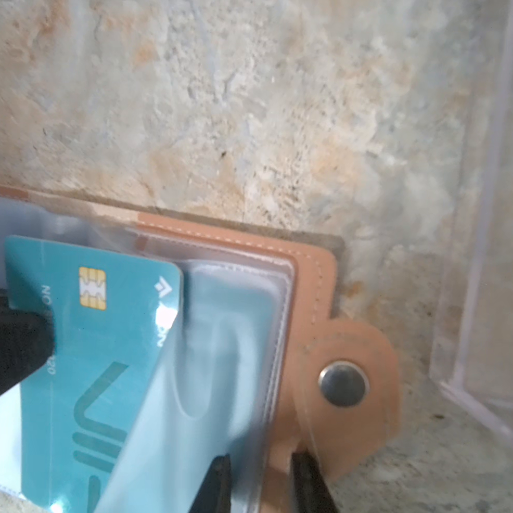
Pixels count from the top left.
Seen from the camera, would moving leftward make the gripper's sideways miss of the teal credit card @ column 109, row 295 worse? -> No
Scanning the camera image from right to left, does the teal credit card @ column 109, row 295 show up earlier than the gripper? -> No
